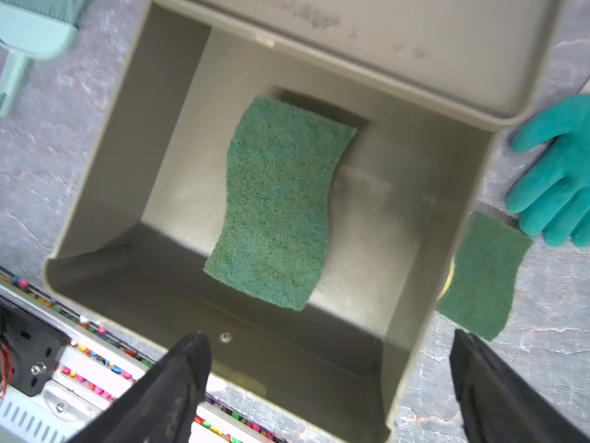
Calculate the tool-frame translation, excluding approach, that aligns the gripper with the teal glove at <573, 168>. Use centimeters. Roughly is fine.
Shift 26cm to the right and 3cm down.
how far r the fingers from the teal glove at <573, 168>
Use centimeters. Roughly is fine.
Distance is 35cm.
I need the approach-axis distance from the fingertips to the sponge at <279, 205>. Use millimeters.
About 91mm, forward only.
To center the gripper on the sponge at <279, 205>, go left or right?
Looks like left.
